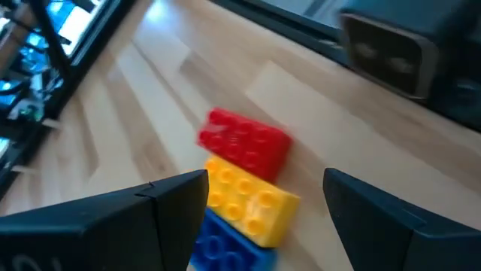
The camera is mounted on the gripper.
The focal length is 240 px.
What move in the plane perpendicular to the gripper's axis makes the tool tip face the blue block at (226, 252) head-on, in centimeters? A rough figure will do. Answer: For a straight-on approach to the blue block at (226, 252), shift the end effector 2 cm left and 5 cm down.
How far would the fingers have to move in a straight line to touch the red block at (248, 142), in centimeters? A rough figure will do. Answer: From the end effector fingertips to the red block at (248, 142) it is 4 cm.
How far is the fingertip position from the yellow block at (252, 204), in centimeters? A rough figure will do. Answer: Right now, the yellow block at (252, 204) is 3 cm from the gripper tips.
What's the range from the camera to the blue block at (226, 252), in centimeters? A rough figure will do. Answer: The z-distance from the camera to the blue block at (226, 252) is 13 cm.
